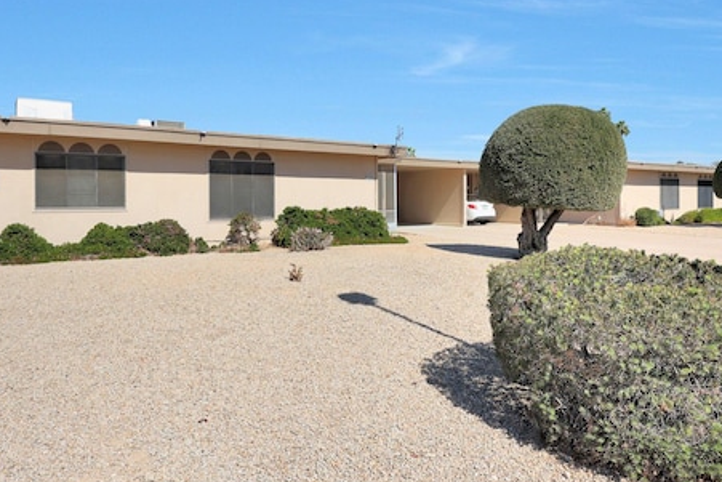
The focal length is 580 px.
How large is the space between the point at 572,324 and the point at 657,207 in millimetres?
29422

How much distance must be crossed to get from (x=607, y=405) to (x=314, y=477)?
5.47 ft

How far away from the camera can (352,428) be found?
13.3ft

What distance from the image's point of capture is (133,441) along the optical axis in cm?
382

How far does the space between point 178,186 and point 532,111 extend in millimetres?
8945

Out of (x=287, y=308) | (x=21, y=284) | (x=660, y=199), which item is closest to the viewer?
(x=287, y=308)

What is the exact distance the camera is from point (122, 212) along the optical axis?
14252mm

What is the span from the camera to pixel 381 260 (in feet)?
41.3

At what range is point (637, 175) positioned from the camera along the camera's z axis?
2879 cm

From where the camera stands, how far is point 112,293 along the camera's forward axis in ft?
28.7

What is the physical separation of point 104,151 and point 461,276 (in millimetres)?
9279

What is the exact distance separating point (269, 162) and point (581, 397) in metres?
13.8

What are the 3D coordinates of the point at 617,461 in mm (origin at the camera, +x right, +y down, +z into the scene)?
(1413, 1215, 3348)

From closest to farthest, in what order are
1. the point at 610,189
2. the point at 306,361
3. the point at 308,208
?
the point at 306,361 → the point at 610,189 → the point at 308,208

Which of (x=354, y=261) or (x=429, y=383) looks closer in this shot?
(x=429, y=383)

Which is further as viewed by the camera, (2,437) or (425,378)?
(425,378)

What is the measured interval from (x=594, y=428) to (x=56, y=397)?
12.8 feet

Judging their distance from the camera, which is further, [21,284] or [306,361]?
[21,284]

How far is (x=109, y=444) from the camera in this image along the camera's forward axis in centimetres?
377

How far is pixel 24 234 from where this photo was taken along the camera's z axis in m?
12.5

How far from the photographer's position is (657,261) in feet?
17.1

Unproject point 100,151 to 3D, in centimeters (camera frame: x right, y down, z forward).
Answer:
(-642, -220, 1390)

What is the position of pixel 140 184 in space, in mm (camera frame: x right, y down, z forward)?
(-5621, -1429, 14470)
